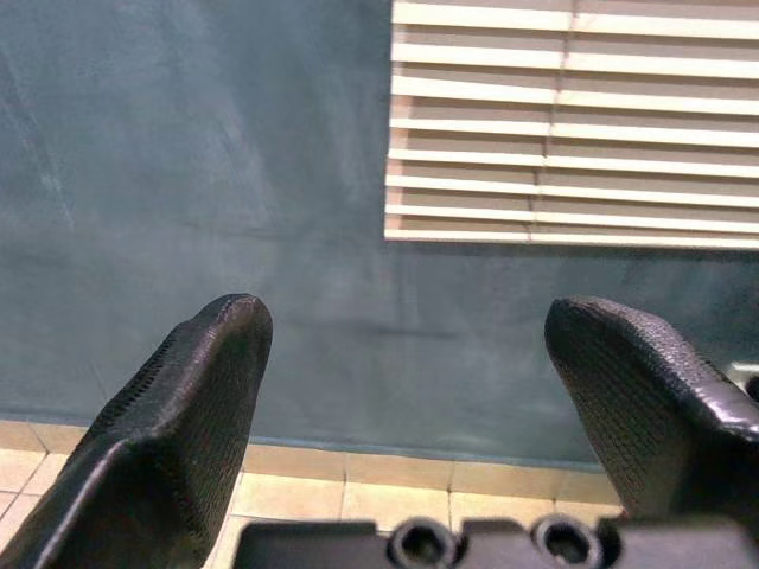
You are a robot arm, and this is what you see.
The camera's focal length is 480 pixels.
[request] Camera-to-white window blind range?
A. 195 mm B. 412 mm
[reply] B
